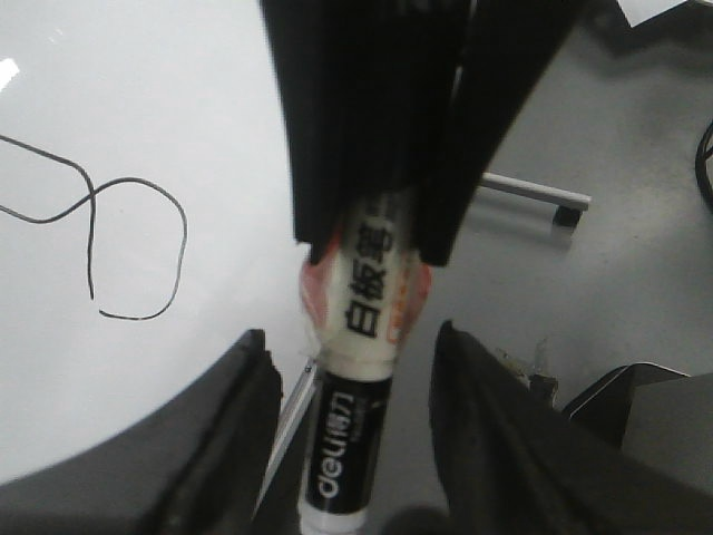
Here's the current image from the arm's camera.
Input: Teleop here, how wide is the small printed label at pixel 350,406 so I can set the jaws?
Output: 0.013 metres or so.
